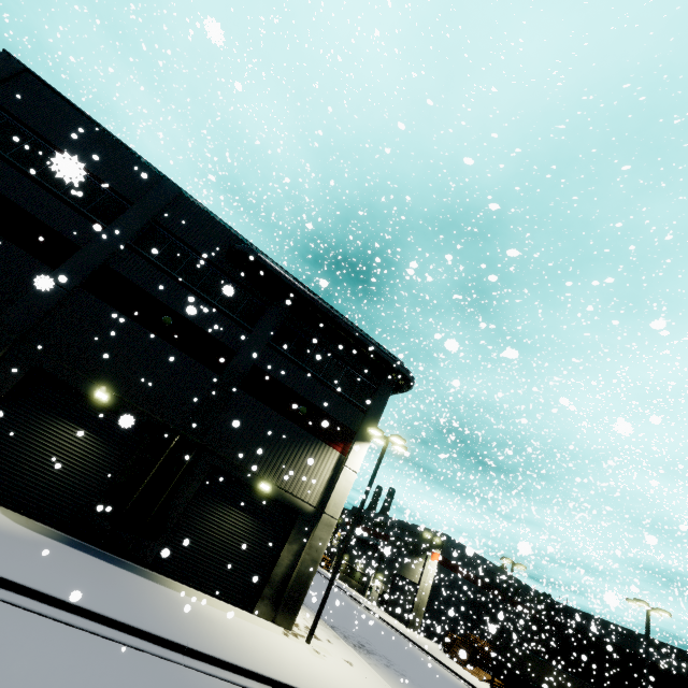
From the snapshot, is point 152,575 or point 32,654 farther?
point 152,575

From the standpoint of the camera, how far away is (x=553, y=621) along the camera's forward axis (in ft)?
158

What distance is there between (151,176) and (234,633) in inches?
797

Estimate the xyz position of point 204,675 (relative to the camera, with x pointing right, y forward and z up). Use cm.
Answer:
(-364, 900, -868)

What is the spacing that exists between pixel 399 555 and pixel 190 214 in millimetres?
49375

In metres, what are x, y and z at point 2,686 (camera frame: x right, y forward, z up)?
(-5.58, 5.62, -5.60)

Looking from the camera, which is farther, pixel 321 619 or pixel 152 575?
pixel 321 619

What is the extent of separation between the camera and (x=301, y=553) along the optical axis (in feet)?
54.6

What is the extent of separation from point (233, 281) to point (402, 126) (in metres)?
14.2

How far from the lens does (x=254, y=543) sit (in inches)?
632

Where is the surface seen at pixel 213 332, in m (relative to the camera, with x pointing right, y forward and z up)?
(-6.50, 17.12, 0.56)

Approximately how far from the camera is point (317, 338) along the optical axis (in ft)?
65.5

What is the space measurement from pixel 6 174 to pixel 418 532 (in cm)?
5247

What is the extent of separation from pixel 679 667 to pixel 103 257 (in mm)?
64612

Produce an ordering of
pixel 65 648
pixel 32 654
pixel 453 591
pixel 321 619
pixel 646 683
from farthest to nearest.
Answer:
pixel 453 591 → pixel 646 683 → pixel 321 619 → pixel 65 648 → pixel 32 654

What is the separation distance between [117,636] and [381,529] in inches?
2028

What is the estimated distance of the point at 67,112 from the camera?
53.4 ft

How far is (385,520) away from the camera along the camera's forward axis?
53781 millimetres

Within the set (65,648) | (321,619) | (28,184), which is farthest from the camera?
(321,619)

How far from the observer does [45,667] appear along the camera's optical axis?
6.50m

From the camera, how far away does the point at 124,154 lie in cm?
1709

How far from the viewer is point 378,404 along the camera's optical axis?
67.8ft

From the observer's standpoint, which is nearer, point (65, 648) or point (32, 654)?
point (32, 654)
